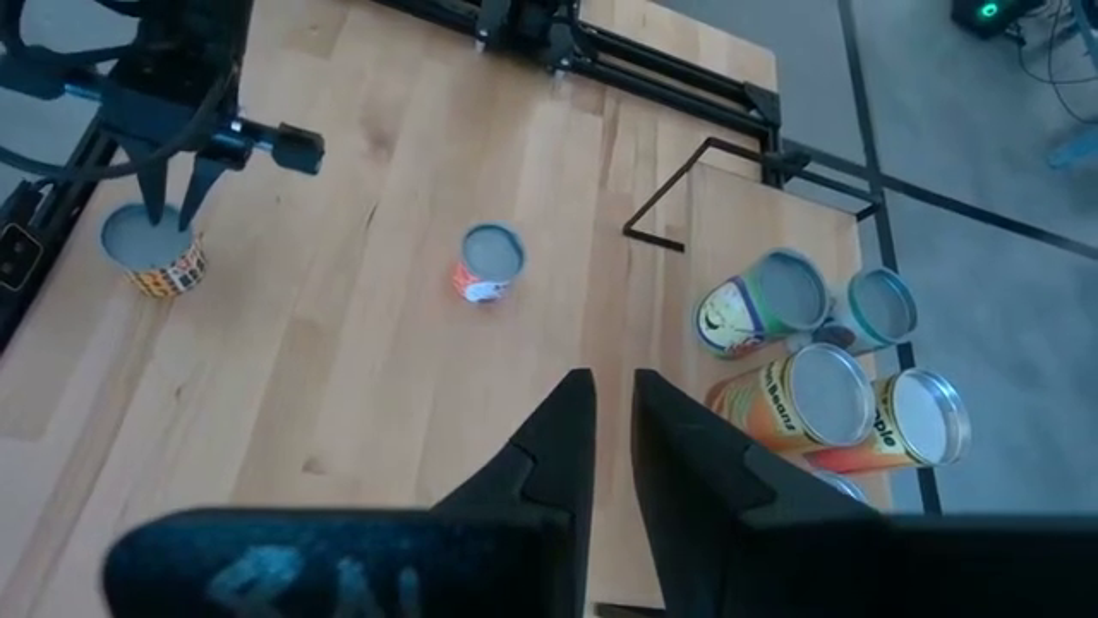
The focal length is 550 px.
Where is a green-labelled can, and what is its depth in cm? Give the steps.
Location: (767, 306)
Endpoints: (695, 326), (822, 279)
Size in the image = sqrt((822 - 695)^2 + (326 - 279)^2) = 135 px
True size: about 10.2 cm
Depth = focal length * true size / size in the image = 550 * 10.2 / 135 = 41.6 cm
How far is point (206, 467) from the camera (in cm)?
44.4
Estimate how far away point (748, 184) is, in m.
0.541
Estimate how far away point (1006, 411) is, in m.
2.050
